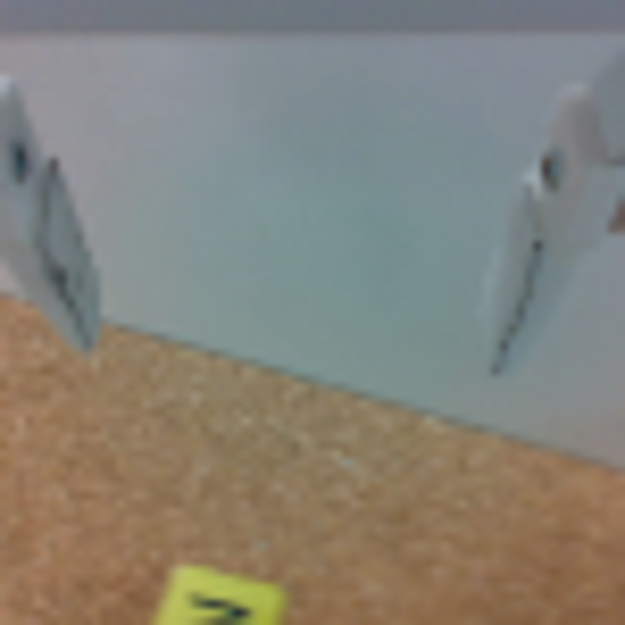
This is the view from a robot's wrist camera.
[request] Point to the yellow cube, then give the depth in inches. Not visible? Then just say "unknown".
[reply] [212, 620], 11 in
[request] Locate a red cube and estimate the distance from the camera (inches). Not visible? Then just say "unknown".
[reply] unknown
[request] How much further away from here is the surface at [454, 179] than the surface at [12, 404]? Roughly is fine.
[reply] It's 6 in deeper.
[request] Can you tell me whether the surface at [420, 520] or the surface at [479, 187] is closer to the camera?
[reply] That's the surface at [420, 520].
